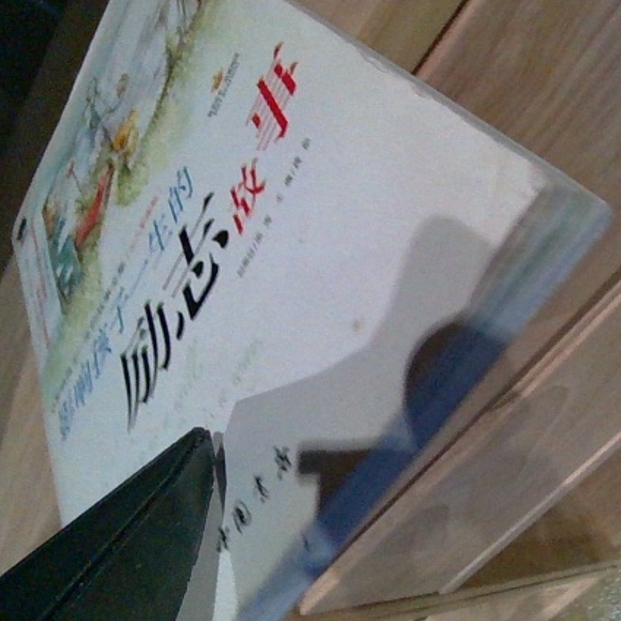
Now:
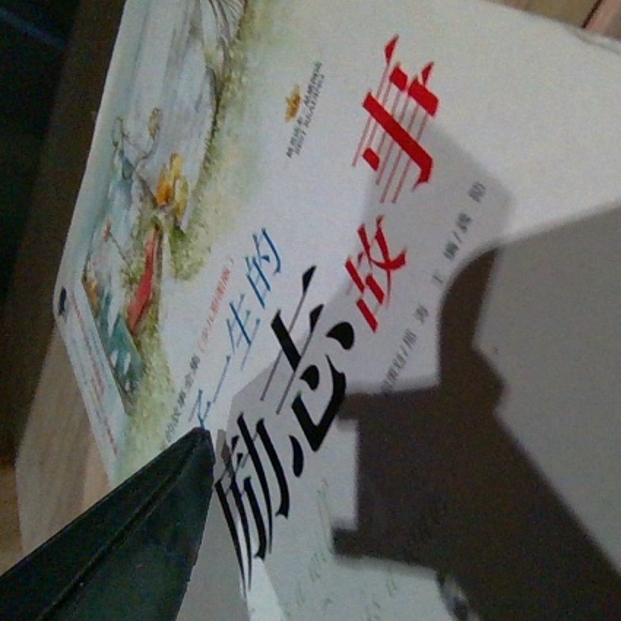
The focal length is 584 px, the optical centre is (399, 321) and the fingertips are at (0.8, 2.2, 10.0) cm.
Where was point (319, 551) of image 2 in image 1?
[183, 389]
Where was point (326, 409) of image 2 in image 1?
[203, 290]
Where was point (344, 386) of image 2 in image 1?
[217, 273]
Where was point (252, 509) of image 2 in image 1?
[144, 368]
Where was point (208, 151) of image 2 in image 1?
[157, 109]
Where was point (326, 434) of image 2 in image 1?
[200, 307]
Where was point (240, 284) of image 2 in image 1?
[163, 207]
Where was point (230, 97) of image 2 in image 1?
[178, 71]
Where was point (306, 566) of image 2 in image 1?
[173, 401]
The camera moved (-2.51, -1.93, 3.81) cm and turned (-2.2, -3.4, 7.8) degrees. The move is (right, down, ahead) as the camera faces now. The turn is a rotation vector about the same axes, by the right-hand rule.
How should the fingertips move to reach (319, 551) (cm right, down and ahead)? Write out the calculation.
Same point in image 1: (183, 389)
Lens distortion: small
Without the rotation = (183, 389) rotated by (2.2, 3.4, -7.8) degrees = (232, 391)
Disparity in y = 391 - 551 = -160 px
Pixels from centre = 391 - 321 = 70 px
Depth = (focal length * move down - pixels from centre * move ahead) / disparity = (584 * (-1.93) - 70 * 3.81) / (-160) = (-1127.12 - 266.7) / (-160) = -1393.82 / (-160) = 8.7 cm
Right of the camera = (x - centre x) * depth / focal length = (319 - 399) * 8.7 / 584 = -1.2 cm
Down from the camera = (y - centre y) * depth / focal length = (551 - 321) * 8.7 / 584 = 3.4 cm
From the fingertips = (right, down, depth) - fingertips = (-1.2, 3.4, 8.7) - (0.8, 2.2, 10.0) = (-2.0, 1.2, -1.3) cm
Would the fingertips close on that exact spot? yes
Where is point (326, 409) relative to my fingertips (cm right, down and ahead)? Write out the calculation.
Same point in image 1: (203, 290)
Lens distortion: small
Without the rotation = (203, 290) rotated by (2.2, 3.4, -7.8) degrees = (237, 292)
Disparity in y = 292 - 409 = -117 px
Pixels from centre = 292 - 321 = -29 px
Depth = (focal length * move down - pixels from centre * move ahead) / disparity = (584 * (-1.93) - (-29) * 3.81) / (-117) = (-1127.12 - (-110.49)) / (-117) = -1016.63 / (-117) = 8.7 cm
Right of the camera = (x - centre x) * depth / focal length = (326 - 399) * 8.7 / 584 = -1.1 cm
Down from the camera = (y - centre y) * depth / focal length = (409 - 321) * 8.7 / 584 = 1.3 cm
From the fingertips = (right, down, depth) - fingertips = (-1.1, 1.3, 8.7) - (0.8, 2.2, 10.0) = (-1.9, -0.9, -1.3) cm
Would the fingertips close on that exact spot? maybe
